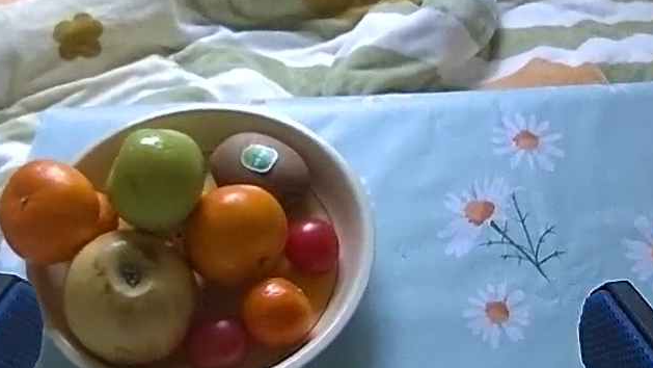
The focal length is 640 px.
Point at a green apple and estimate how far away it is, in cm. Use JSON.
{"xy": [160, 168], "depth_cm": 31.9}
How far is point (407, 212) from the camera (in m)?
0.402
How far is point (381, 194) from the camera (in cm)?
41.2
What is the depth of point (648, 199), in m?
0.401
